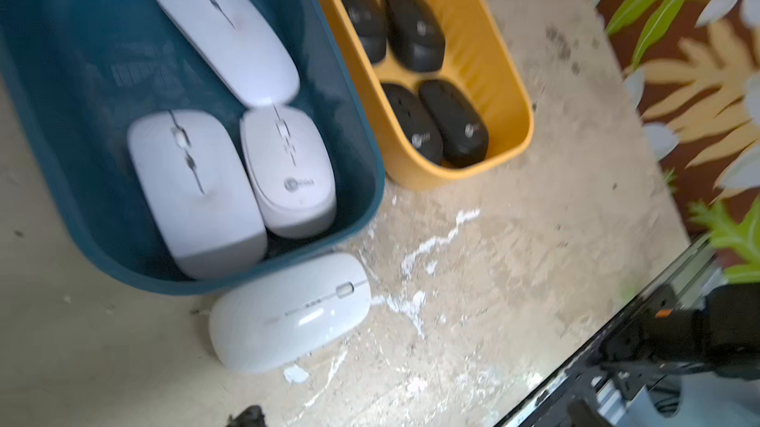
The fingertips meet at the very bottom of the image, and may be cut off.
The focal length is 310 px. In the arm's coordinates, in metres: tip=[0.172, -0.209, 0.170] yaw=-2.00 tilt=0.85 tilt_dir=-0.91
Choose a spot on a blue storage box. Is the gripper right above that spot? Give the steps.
Blue storage box: at (54, 96)
Where the gripper would land: (322, 371)
Error right in the picture ≈ -0.165 m
Error up in the picture ≈ 0.150 m
Picture right, in the arm's axes = (cos(yaw), sin(yaw)) = (cos(-2.00), sin(-2.00)) = (-0.416, -0.909)
Picture up, in the arm's axes = (-sin(yaw), cos(yaw)) = (0.909, -0.416)
Move = error right * picture right + error up * picture up = -0.165 * (-0.416, -0.909) + 0.150 * (0.909, -0.416) = (0.205, 0.088) m
New position = tip + move = (0.172, -0.209) + (0.205, 0.088) = (0.377, -0.121) m
Length of the move = sqrt(0.205^2 + 0.088^2) = 0.223 m
Lined up (within 0.02 m)? 0.223 >= 0.02, so no
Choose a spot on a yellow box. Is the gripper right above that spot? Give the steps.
Yellow box: at (485, 71)
Where the gripper would land: (322, 371)
Error right in the picture ≈ 0.143 m
Error up in the picture ≈ 0.284 m
Picture right, in the arm's axes = (cos(yaw), sin(yaw)) = (cos(-2.00), sin(-2.00)) = (-0.416, -0.909)
Picture up, in the arm's axes = (-sin(yaw), cos(yaw)) = (0.909, -0.416)
Move = error right * picture right + error up * picture up = 0.143 * (-0.416, -0.909) + 0.284 * (0.909, -0.416) = (0.199, -0.248) m
New position = tip + move = (0.172, -0.209) + (0.199, -0.248) = (0.371, -0.457) m
Length of the move = sqrt(0.199^2 + (-0.248)^2) = 0.318 m
Lined up (within 0.02 m)? 0.318 >= 0.02, so no
